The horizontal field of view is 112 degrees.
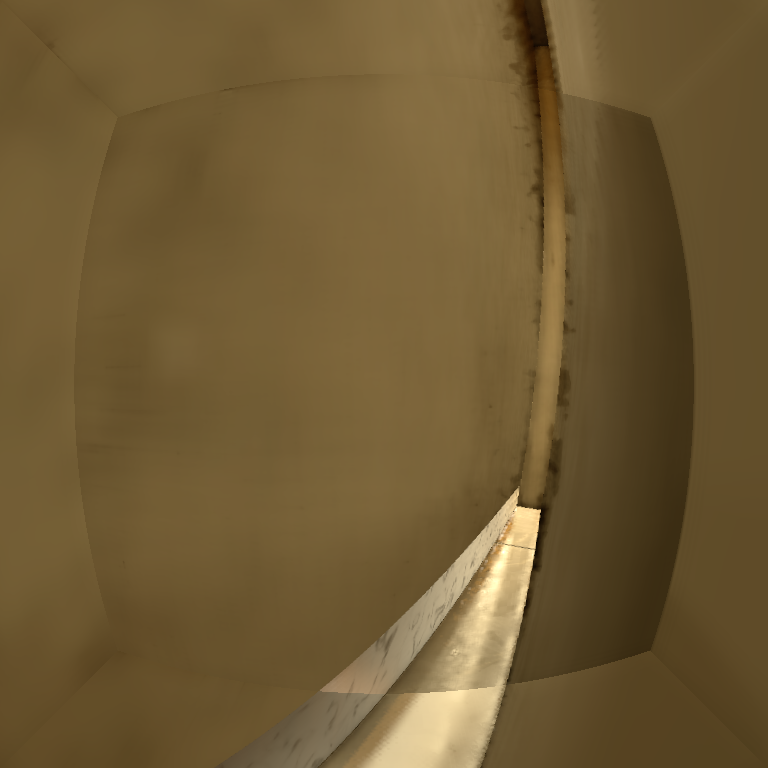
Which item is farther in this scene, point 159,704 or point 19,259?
point 159,704

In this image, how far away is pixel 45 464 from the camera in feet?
0.191

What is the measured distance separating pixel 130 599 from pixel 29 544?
0.033 metres

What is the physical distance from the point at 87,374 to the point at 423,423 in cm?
22.2

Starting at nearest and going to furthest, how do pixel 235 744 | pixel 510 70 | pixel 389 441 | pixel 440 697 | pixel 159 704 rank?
pixel 159 704
pixel 235 744
pixel 389 441
pixel 440 697
pixel 510 70

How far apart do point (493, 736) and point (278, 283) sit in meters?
0.310

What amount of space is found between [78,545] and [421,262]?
22.3 cm

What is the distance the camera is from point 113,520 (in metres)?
0.074

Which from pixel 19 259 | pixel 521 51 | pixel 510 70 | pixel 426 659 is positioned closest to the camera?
pixel 19 259

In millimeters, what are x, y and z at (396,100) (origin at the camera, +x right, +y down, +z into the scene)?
(7, -157, 179)

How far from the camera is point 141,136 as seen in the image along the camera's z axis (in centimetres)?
6.7

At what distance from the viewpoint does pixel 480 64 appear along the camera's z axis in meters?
0.362

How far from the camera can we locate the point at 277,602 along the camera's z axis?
0.440 ft

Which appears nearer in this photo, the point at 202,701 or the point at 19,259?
the point at 19,259

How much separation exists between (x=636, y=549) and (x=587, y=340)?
161 mm

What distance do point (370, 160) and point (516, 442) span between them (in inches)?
37.26

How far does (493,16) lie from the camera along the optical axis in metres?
0.459

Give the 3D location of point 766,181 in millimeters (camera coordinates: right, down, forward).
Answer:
(25, -13, 14)

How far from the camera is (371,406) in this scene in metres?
0.193

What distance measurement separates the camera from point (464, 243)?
12.76 inches

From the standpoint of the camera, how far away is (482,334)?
0.424m

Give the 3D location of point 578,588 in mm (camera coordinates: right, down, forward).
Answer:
(48, 51, 80)

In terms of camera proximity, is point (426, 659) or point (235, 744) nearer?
point (235, 744)
